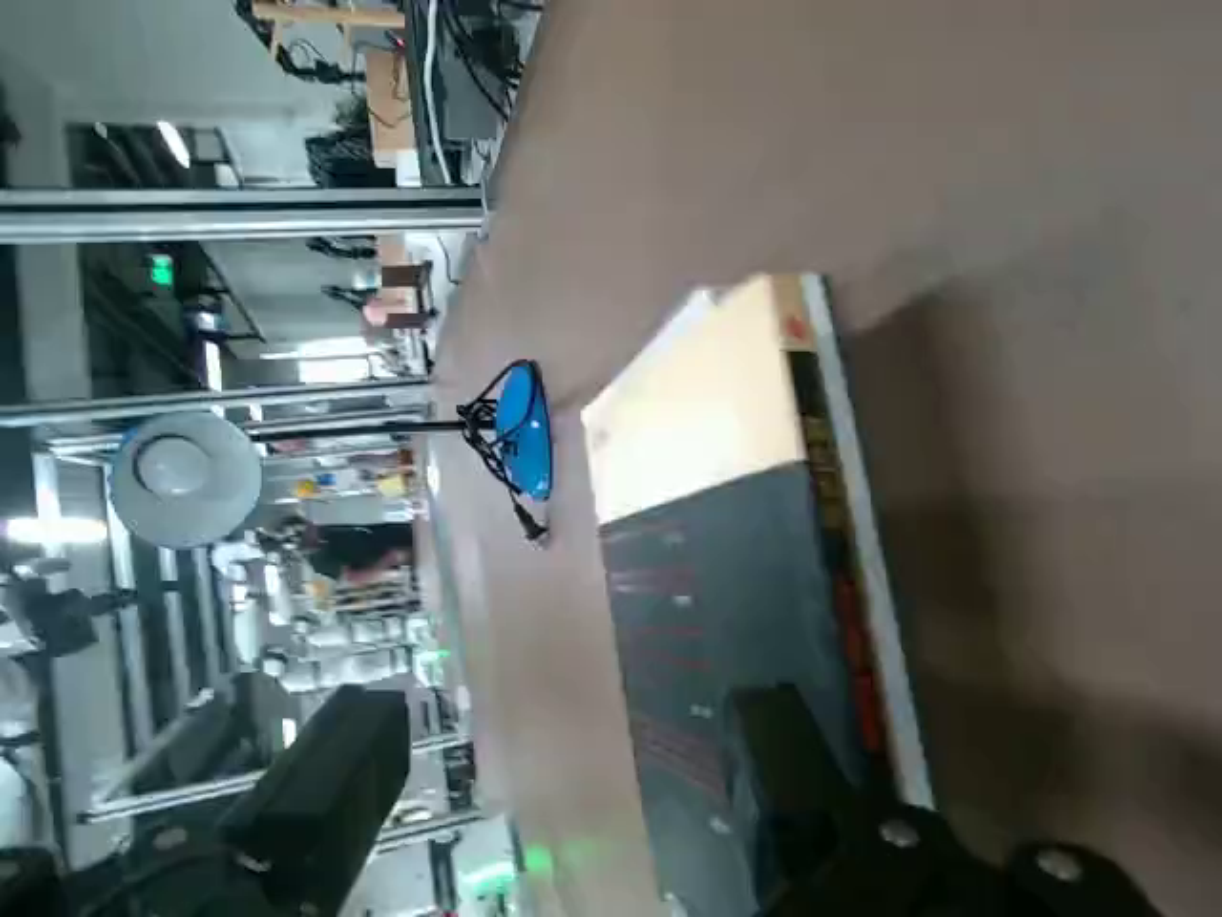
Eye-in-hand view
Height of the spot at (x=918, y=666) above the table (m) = 0.000
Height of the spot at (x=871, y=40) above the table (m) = 0.000
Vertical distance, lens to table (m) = 0.151
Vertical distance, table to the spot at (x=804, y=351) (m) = 0.045
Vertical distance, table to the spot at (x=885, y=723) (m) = 0.042
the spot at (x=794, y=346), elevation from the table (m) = 0.047
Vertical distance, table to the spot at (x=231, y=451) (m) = 0.268
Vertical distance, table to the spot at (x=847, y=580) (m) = 0.046
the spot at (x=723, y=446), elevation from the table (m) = 0.056
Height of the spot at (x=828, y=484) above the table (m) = 0.046
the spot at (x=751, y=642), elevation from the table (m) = 0.056
